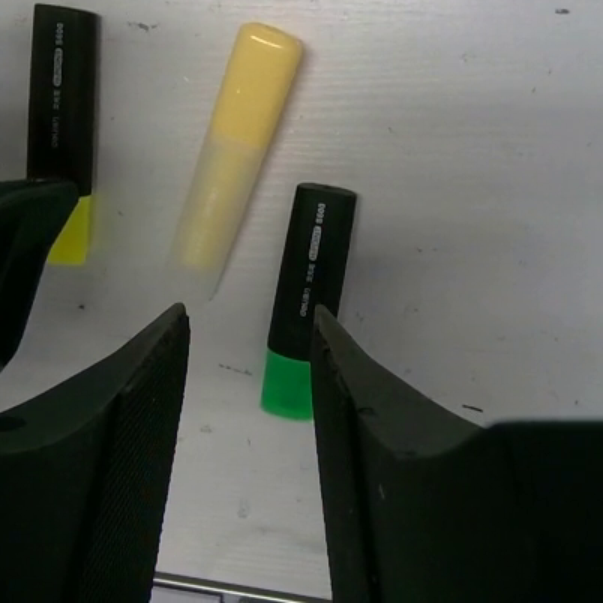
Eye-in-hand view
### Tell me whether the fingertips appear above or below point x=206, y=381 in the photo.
Above.

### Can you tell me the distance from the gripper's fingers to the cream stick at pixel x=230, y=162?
8.9 centimetres.

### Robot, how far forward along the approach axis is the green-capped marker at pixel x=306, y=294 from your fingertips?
5.5 centimetres.

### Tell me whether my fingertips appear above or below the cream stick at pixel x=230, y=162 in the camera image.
Below.

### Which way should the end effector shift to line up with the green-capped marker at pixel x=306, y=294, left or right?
Right.

